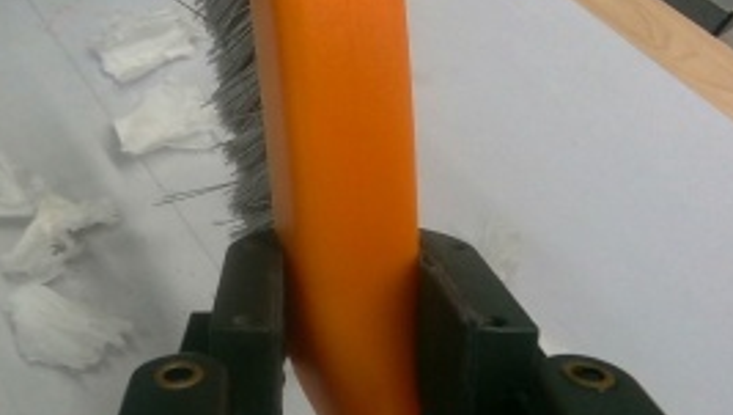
| point-to-point distance the surface at (9, 408)–the surface at (715, 127) | 380 mm |
| the surface at (715, 127) depth estimate | 364 mm |
| depth order the surface at (731, 17) vs the surface at (404, 322) - farther | the surface at (731, 17) |
| the surface at (701, 347) depth | 272 mm |
| spatial distance the surface at (701, 347) to the surface at (157, 72) | 283 mm |
| estimated depth of the surface at (377, 229) | 92 mm |
